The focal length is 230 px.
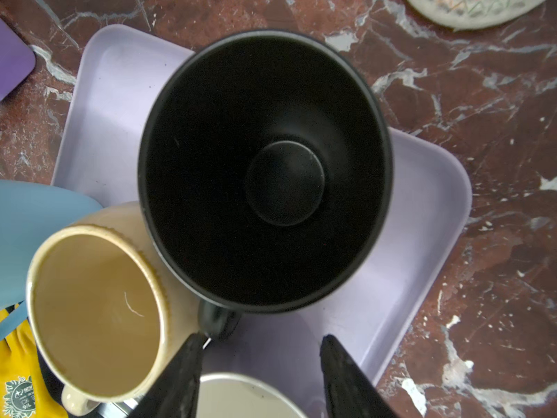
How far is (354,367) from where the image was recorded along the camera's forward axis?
2.97 inches

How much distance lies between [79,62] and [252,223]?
217 mm

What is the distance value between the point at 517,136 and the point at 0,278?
0.321 metres

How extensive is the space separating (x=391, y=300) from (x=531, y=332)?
85 mm

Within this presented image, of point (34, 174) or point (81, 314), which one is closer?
point (81, 314)

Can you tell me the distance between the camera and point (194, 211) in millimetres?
111

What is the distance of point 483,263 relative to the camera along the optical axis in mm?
169

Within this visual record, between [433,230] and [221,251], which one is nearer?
[221,251]

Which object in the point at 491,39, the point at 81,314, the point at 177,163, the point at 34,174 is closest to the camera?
the point at 177,163

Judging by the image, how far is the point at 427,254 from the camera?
0.546 ft

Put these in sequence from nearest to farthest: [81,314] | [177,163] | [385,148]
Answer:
[385,148]
[177,163]
[81,314]

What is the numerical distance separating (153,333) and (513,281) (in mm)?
238

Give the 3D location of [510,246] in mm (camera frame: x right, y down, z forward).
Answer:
(149, 22, 166)

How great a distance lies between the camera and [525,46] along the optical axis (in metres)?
0.158

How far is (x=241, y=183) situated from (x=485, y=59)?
17.1cm

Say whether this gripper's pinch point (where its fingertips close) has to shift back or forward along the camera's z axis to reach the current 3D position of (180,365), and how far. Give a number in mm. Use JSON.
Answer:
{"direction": "back", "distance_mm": 21}

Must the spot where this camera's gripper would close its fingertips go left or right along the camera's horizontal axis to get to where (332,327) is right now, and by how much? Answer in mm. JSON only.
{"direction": "right", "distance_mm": 50}

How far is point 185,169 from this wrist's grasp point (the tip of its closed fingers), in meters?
0.077

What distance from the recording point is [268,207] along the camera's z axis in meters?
0.172

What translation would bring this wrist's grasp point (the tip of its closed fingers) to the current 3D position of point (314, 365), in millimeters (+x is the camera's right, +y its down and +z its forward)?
(36, 61, 88)

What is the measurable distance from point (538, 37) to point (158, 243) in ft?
0.781

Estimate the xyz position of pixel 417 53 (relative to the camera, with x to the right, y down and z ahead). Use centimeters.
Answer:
(9.1, -9.6, 16.6)

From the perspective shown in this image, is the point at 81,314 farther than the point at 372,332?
No

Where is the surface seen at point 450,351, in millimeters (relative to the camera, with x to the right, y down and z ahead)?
(119, 93, 175)

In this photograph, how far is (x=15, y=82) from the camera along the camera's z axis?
20.6 cm

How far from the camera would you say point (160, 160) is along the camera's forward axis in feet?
0.295

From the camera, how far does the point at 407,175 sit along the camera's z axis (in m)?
0.168
